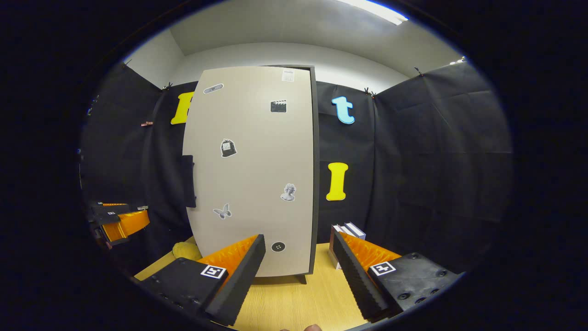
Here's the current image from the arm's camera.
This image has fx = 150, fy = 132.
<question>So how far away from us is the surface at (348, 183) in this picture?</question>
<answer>107.0 centimetres</answer>
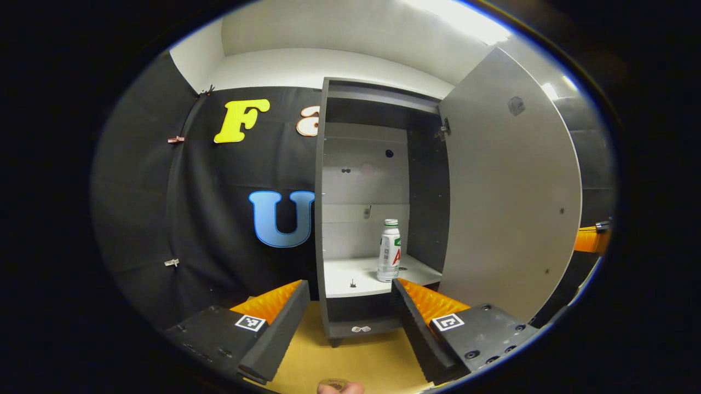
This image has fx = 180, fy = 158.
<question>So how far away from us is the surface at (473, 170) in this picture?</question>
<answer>32.9 centimetres</answer>
